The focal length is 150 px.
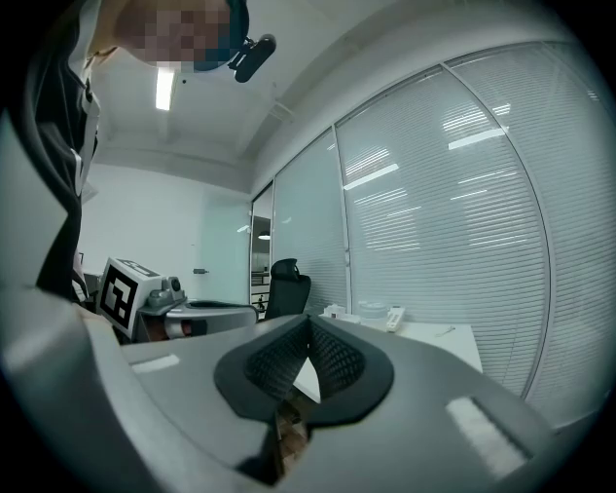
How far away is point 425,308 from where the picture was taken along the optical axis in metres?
0.57

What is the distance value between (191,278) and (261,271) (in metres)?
1.15

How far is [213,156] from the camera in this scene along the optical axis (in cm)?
224.0

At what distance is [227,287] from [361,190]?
7.530 ft

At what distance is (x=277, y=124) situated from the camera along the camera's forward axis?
209.4cm

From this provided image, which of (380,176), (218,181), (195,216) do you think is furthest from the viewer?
(218,181)

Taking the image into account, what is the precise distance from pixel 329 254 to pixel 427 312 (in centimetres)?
72.0

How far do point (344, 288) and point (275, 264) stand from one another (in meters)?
0.59

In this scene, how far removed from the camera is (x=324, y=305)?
3.504 ft

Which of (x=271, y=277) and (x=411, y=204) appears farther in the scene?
(x=271, y=277)

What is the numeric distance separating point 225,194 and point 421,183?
2.73m

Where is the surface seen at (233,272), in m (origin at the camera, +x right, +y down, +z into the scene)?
(-1.222, 0.420, 2.237)

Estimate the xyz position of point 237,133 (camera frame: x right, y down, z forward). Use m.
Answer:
(-1.292, -2.063, 2.171)

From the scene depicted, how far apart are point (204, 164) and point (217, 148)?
1.545ft

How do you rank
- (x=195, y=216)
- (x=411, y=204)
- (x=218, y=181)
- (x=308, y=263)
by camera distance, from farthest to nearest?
(x=218, y=181) → (x=195, y=216) → (x=308, y=263) → (x=411, y=204)

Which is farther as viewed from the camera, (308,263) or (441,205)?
(308,263)

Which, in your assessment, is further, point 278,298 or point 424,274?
point 278,298

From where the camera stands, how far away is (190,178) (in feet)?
6.40

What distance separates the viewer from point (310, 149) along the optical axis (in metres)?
1.39

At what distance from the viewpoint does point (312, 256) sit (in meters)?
1.21

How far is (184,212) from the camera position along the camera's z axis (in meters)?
1.86

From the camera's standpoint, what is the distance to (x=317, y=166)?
1.29 metres

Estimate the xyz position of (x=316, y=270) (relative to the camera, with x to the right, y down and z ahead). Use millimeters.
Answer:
(70, 192, 1167)
